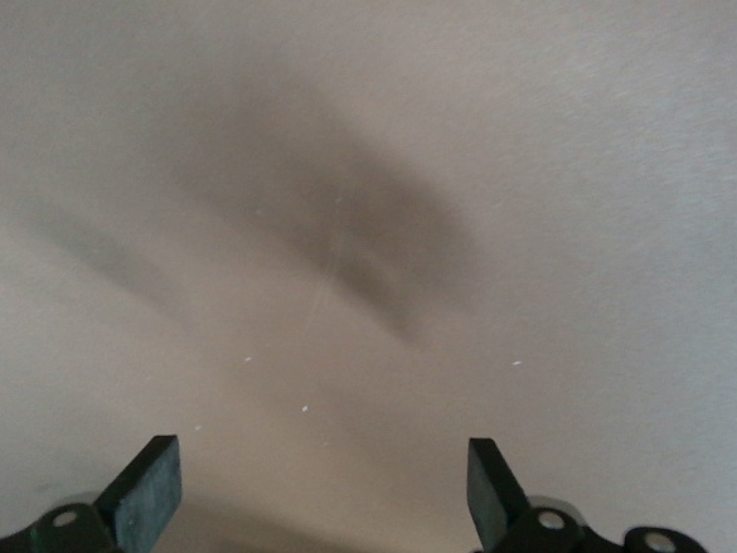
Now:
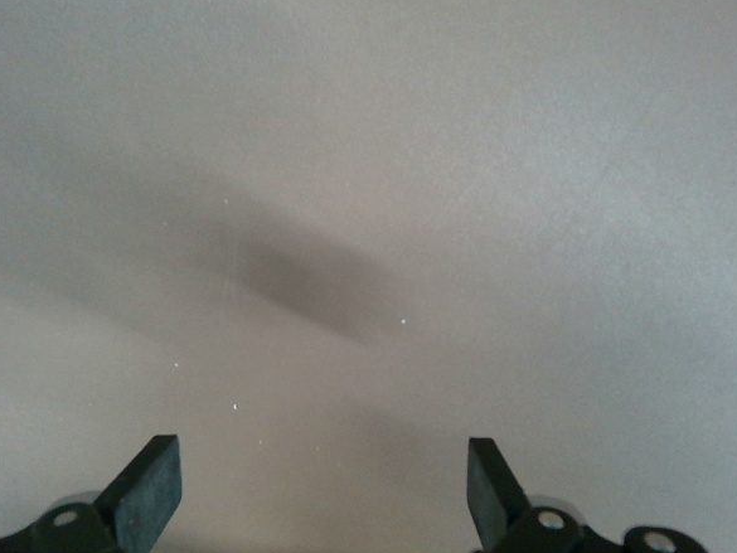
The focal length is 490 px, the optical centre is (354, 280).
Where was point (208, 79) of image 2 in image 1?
[346, 49]
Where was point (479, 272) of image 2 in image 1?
[624, 334]
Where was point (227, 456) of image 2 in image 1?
[286, 452]
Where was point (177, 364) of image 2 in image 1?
[248, 361]
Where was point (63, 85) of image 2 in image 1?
[153, 25]
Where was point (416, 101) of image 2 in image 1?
[619, 123]
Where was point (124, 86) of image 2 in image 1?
[232, 39]
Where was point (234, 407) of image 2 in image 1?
[304, 411]
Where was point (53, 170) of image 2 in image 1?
[130, 132]
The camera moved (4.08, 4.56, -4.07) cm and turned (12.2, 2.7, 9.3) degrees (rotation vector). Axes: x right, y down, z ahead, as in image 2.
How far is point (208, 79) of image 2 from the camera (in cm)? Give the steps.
Match in image 1: (346, 49)
Lens distortion: small
Corrected for the turn = (346, 49) rotated by (-12.2, -2.7, -9.3) degrees = (298, 171)
Disparity in y = 171 - 79 = 92 px
Pixels from centre = 171 - 280 = -109 px
Depth = (focal length · move down - pixels from centre · move ahead) / disparity = (490 · 4.56 - (-109) · (-4.07)) / 92 = (2234.4 - 443.63) / 92 = 1790.77 / 92 = 19.5 cm
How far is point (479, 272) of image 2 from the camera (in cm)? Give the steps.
Match in image 1: (624, 334)
Lens distortion: small
Corrected for the turn = (624, 334) rotated by (-12.2, -2.7, -9.3) degrees = (618, 396)
Disparity in x = 618 - 479 = 139 px
Pixels from centre = 618 - 354 = 264 px
Depth = (focal length · move right - pixels from centre · move ahead) / disparity = (490 · 4.08 - 264 · (-4.07)) / 139 = (1999.2 - (-1074.48)) / 139 = 3073.68 / 139 = 22.1 cm
